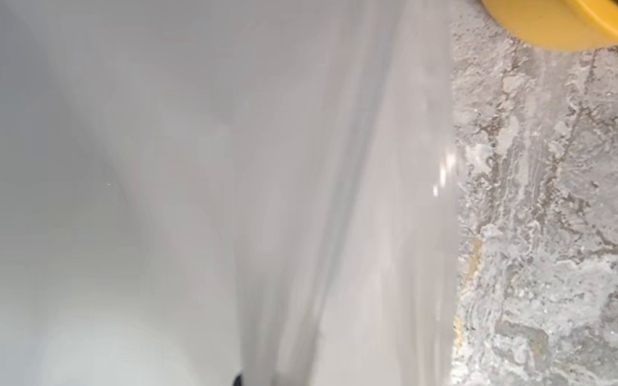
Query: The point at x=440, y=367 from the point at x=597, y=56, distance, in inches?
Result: As the crow flies, the point at x=440, y=367 to the point at x=597, y=56 is 5.9 inches.
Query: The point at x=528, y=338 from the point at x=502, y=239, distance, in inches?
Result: As the crow flies, the point at x=528, y=338 to the point at x=502, y=239 is 1.7 inches.
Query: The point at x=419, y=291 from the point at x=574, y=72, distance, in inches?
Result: As the crow flies, the point at x=419, y=291 to the point at x=574, y=72 is 4.6 inches.
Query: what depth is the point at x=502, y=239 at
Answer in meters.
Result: Along the camera's viewing axis, the point at x=502, y=239 is 0.227 meters out.
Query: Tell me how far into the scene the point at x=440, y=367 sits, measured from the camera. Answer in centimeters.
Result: From the lens, the point at x=440, y=367 is about 22.6 centimeters away.
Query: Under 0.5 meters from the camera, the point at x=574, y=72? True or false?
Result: True.
